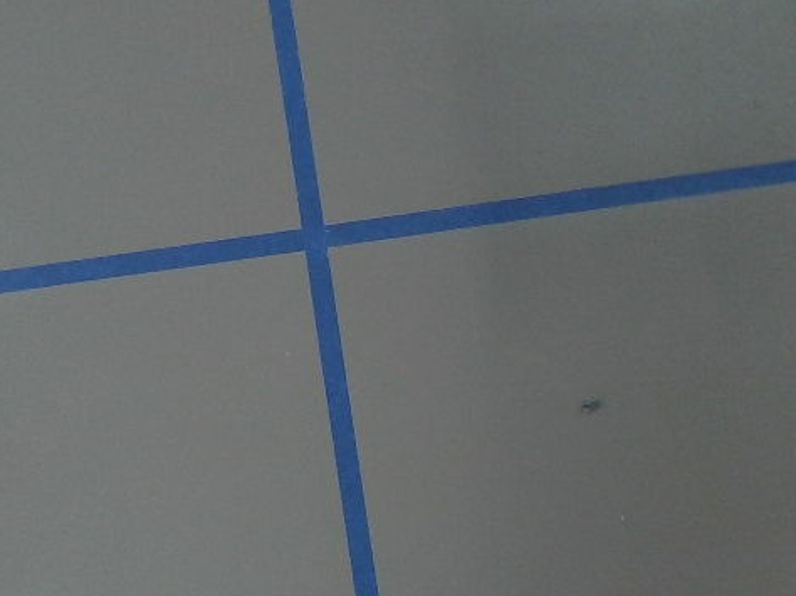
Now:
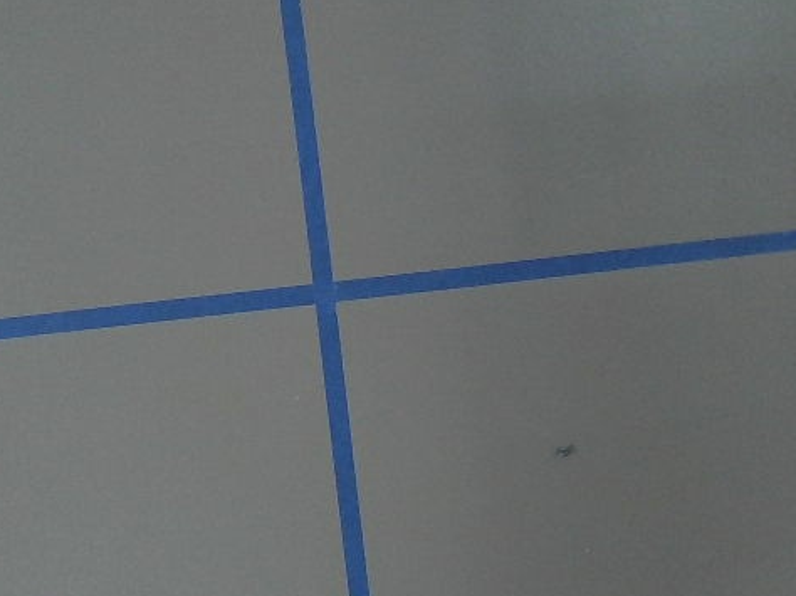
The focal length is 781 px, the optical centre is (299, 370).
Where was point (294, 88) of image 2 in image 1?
[276, 21]
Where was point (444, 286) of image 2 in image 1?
[446, 227]
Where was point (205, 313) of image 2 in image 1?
[185, 264]
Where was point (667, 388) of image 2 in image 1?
[700, 333]
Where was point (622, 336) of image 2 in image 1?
[646, 277]
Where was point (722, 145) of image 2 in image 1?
[747, 66]
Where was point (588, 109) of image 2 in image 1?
[597, 33]
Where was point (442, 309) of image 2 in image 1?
[445, 253]
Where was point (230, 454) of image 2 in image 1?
[216, 417]
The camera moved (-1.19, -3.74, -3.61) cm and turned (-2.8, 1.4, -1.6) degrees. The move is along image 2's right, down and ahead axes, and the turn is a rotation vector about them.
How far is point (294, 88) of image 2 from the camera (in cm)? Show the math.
In image 1: (276, 21)
Lens distortion: small
With the camera's turn undone = (276, 21) rotated by (2.8, -1.4, 1.6) degrees = (267, -27)
Disparity in y = -27 - 88 = -115 px
Pixels from centre = -27 - 370 = -397 px
Depth = (focal length * move down - pixels from centre * move ahead) / disparity = (781 * (-3.74) - (-397) * (-3.61)) / (-115) = (-2920.94 - 1433.17) / (-115) = -4354.11 / (-115) = 37.9 cm
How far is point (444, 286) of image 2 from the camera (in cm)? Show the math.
In image 1: (446, 227)
Lens distortion: small
With the camera's turn undone = (446, 227) rotated by (2.8, -1.4, 1.6) degrees = (432, 192)
Disparity in y = 192 - 286 = -94 px
Pixels from centre = 192 - 370 = -178 px
Depth = (focal length * move down - pixels from centre * move ahead) / disparity = (781 * (-3.74) - (-178) * (-3.61)) / (-94) = (-2920.94 - 642.58) / (-94) = -3563.52 / (-94) = 37.9 cm
